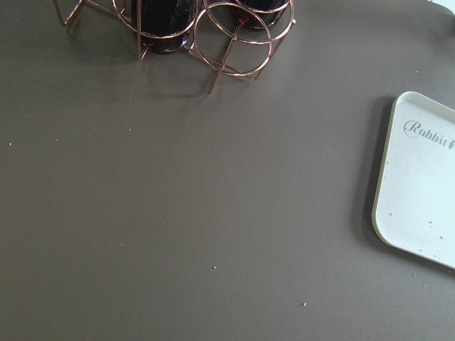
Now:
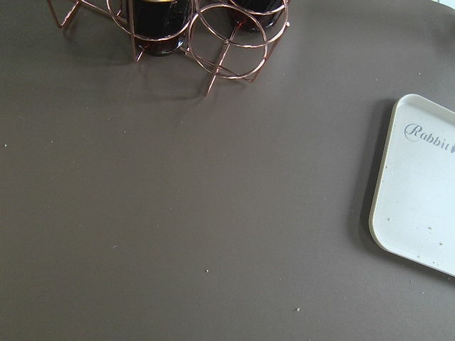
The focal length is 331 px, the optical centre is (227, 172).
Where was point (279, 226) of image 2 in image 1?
[284, 222]
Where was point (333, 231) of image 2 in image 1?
[337, 226]
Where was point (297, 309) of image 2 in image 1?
[303, 304]
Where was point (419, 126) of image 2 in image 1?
[418, 123]
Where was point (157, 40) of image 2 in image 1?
[162, 37]
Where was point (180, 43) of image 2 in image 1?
[184, 41]
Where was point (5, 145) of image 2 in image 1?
[9, 144]
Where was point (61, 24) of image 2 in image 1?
[65, 22]
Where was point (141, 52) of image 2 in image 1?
[145, 51]
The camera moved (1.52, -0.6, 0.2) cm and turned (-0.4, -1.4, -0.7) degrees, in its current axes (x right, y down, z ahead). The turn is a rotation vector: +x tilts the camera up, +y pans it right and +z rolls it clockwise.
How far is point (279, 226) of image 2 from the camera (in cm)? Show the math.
Same point in image 1: (284, 222)
Lens distortion: small
Corrected for the turn = (284, 222) rotated by (0.4, 1.4, 0.7) degrees = (292, 221)
Disparity in x = 292 - 279 = 13 px
Pixels from centre = 292 - 227 = 65 px
Depth = (focal length × move right - pixels from centre × move ahead) / disparity = (331 × 1.52 - 65 × 0.2) / 13 = (503.12 - 13) / 13 = 490.12 / 13 = 37.7 cm
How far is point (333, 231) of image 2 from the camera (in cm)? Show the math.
Same point in image 1: (337, 226)
Lens distortion: small
Corrected for the turn = (337, 226) rotated by (0.4, 1.4, 0.7) degrees = (345, 225)
Disparity in x = 345 - 333 = 12 px
Pixels from centre = 345 - 227 = 118 px
Depth = (focal length × move right - pixels from centre × move ahead) / disparity = (331 × 1.52 - 118 × 0.2) / 12 = (503.12 - 23.6) / 12 = 479.52 / 12 = 40.0 cm
